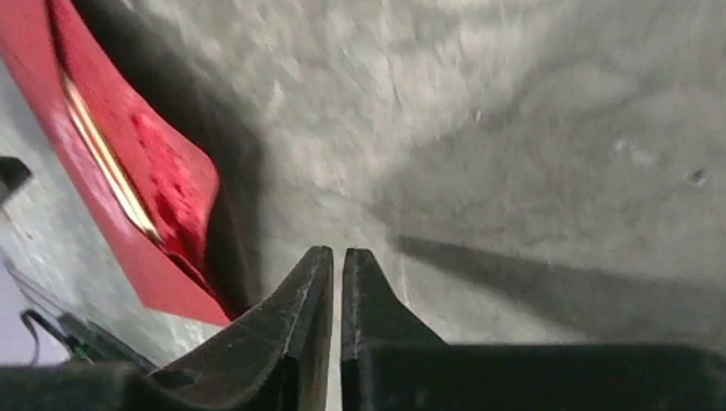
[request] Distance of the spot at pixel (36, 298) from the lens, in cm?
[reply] 71.7 centimetres
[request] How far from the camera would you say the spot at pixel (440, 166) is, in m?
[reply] 0.128 metres
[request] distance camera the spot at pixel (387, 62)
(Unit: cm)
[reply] 12.3 centimetres
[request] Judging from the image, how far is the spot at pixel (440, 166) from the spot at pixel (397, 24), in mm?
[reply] 30 millimetres
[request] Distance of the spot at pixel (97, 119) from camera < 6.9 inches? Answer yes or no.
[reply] No
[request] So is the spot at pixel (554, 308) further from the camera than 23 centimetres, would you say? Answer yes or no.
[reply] No
